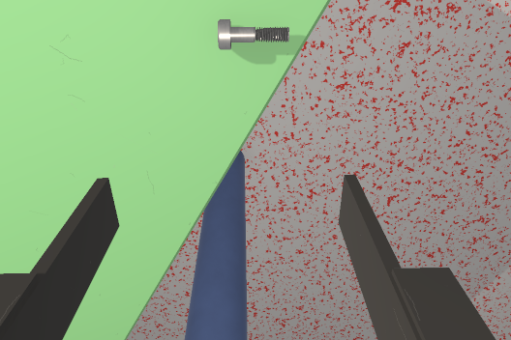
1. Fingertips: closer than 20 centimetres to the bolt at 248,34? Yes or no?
Yes
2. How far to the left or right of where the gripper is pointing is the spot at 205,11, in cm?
Roughly 1.5 centimetres left.
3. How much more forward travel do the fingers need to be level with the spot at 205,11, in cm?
Looks like 8.1 centimetres.
